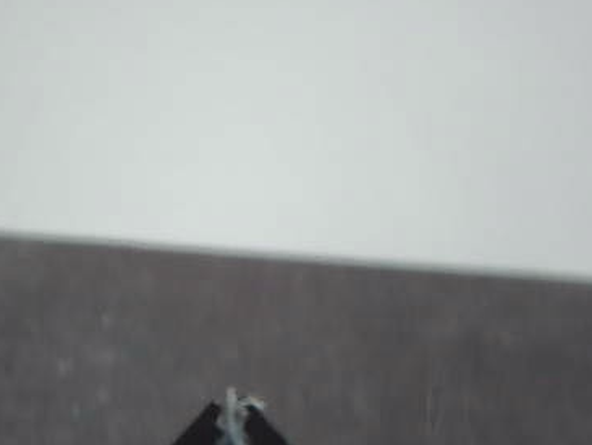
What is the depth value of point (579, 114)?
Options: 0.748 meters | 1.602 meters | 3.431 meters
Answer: 0.748 meters
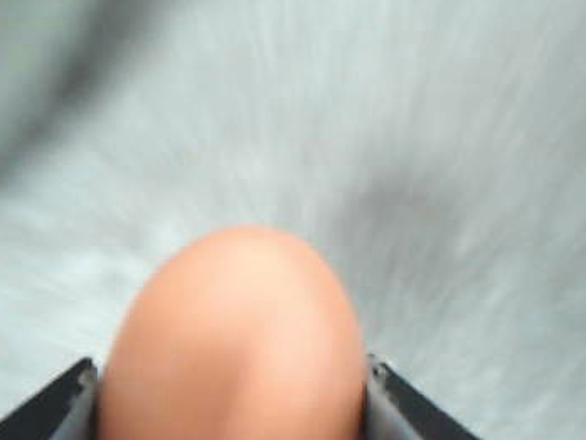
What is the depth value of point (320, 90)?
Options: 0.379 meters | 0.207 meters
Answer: 0.207 meters
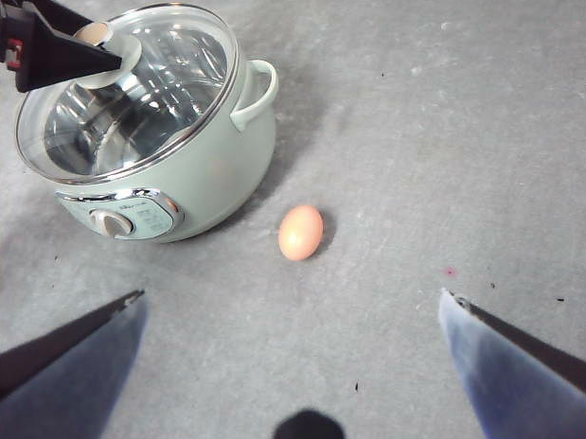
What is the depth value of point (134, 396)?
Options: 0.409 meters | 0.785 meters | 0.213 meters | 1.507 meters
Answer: 0.409 meters
